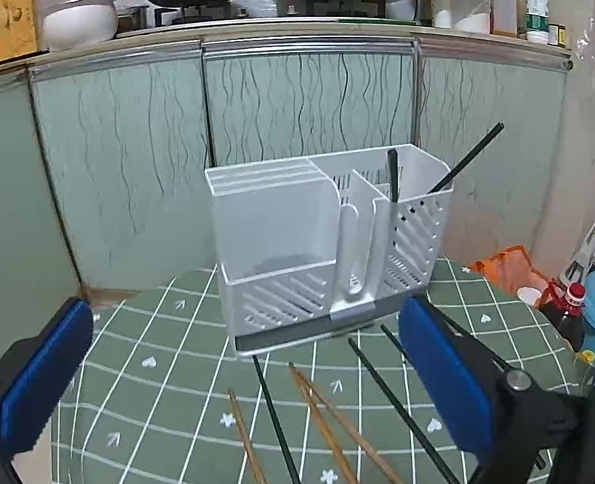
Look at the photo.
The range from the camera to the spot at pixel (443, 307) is 45.2 cm.
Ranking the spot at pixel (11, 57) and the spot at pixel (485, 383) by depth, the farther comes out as the spot at pixel (11, 57).
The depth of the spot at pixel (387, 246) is 36.1 cm.
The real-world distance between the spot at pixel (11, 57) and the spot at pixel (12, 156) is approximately 42.2 cm.
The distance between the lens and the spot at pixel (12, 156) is 65.3 cm.
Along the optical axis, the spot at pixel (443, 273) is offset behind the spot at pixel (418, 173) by 10.6 cm.
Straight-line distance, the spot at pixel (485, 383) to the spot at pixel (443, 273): 46.9 cm.
